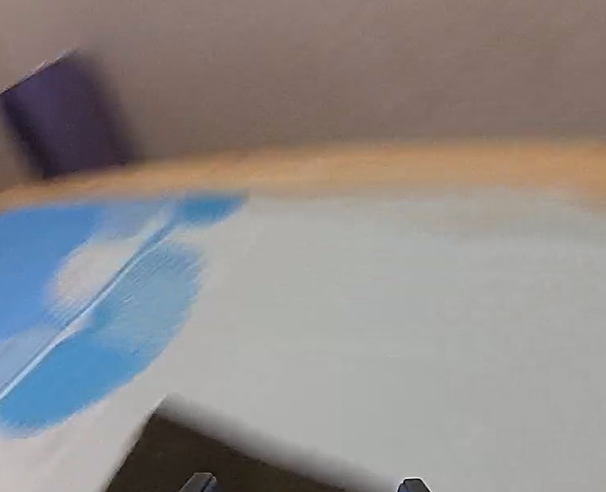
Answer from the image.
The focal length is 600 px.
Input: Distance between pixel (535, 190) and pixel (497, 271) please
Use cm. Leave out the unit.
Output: 7.0
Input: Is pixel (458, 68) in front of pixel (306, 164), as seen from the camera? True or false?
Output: false
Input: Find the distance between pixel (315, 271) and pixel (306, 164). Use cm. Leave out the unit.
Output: 15.7
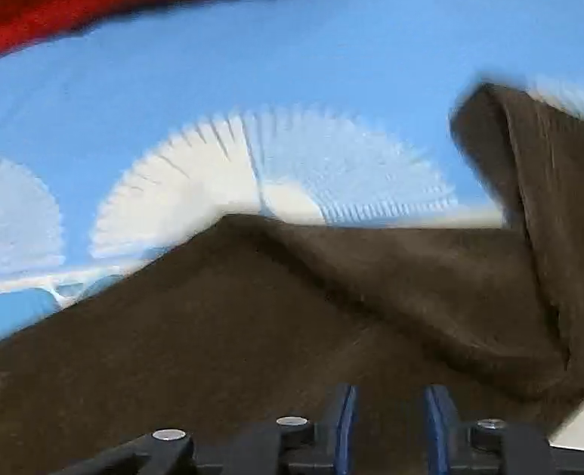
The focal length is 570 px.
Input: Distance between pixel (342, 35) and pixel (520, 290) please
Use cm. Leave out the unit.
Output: 37.4
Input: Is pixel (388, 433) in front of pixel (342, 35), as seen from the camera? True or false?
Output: true
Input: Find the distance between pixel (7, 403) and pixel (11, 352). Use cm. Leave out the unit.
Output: 3.7
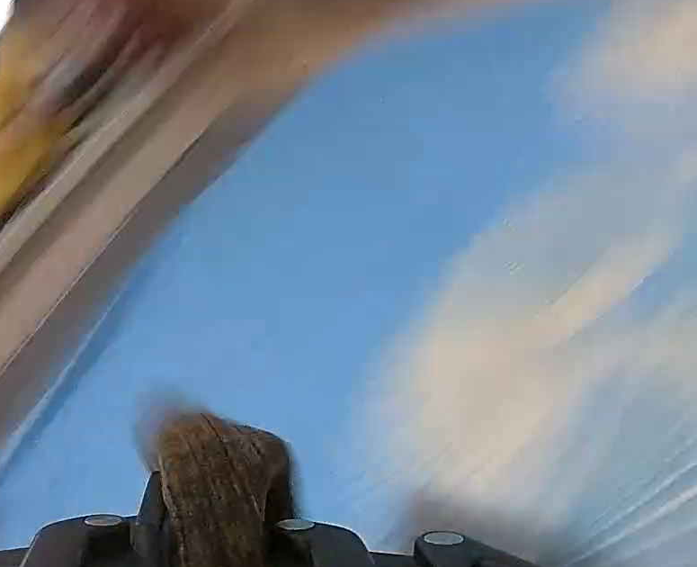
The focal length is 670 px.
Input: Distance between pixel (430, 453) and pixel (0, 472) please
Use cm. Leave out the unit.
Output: 48.7
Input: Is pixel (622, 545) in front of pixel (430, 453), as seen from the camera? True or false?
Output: true
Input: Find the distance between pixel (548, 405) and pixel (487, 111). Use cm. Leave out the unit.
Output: 27.9
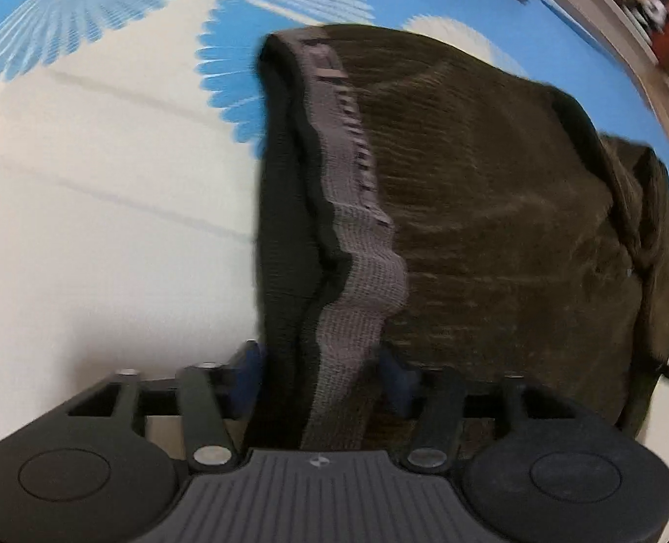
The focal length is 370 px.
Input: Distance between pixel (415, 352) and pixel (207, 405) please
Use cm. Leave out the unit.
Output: 13.9
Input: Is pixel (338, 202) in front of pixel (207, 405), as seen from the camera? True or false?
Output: false
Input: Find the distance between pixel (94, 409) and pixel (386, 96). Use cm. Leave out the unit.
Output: 24.7
